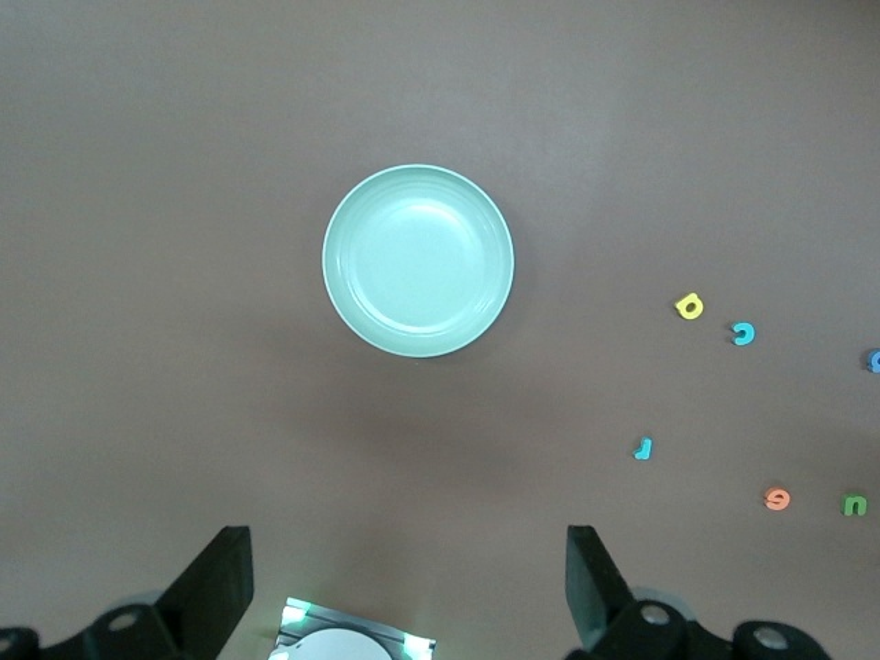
**Would the green plate go between two walls 100 millimetres apart?**
No

**How far off is the green plate from whoever took this picture (millimeters)?**
About 563 millimetres

